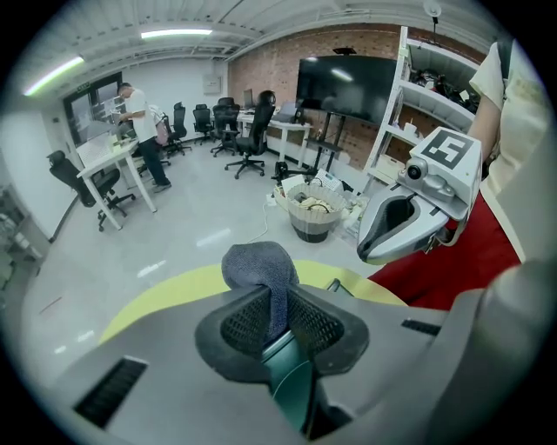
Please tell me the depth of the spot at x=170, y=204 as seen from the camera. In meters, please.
1.35 m
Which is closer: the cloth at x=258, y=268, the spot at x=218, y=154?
the cloth at x=258, y=268
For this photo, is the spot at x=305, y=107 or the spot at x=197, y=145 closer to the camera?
the spot at x=305, y=107
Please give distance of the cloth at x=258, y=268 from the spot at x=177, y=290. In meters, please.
0.17 m
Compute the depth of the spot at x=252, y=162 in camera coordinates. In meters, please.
2.13 m
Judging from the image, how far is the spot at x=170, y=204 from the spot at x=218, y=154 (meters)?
1.85 m
